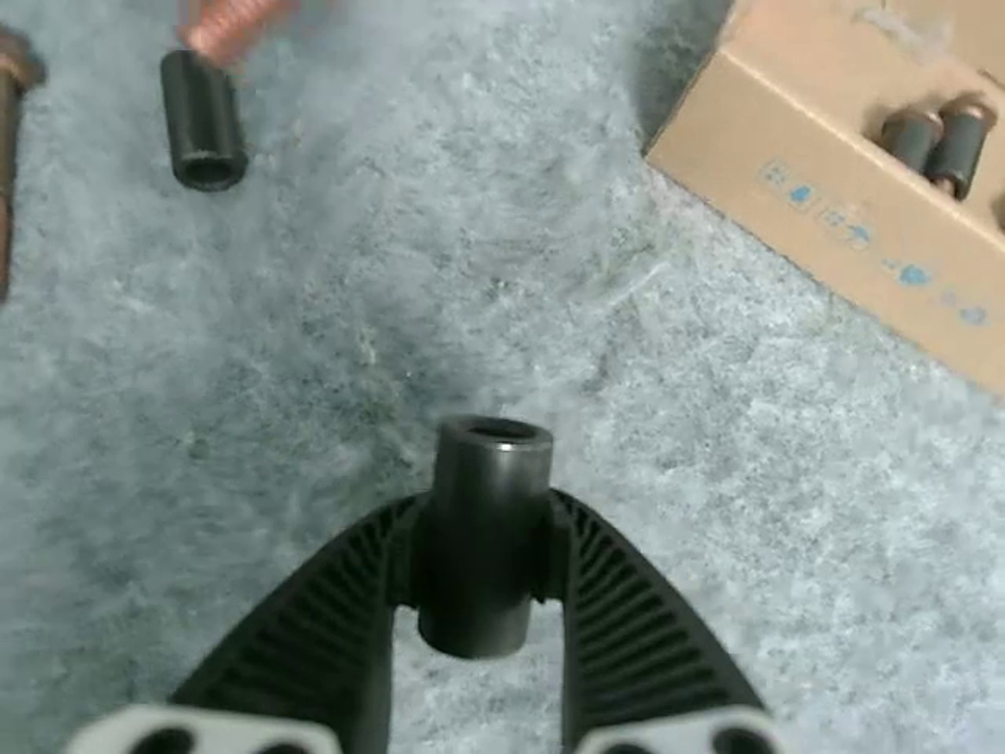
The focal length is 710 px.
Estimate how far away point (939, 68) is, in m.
0.30
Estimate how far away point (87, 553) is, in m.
0.16
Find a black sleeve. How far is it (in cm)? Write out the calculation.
Pixel: (490, 462)
Endpoints: (416, 533), (549, 541)
Span in the image = sqrt((549 - 416)^2 + (541 - 533)^2) = 133 px
Actual span ≈ 2.2 cm
Distance from the camera = focal length * actual span / span in the image = 710 * 2.2 / 133 = 11.7 cm
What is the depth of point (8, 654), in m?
0.15
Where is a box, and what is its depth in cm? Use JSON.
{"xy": [817, 195], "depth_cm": 21.3}
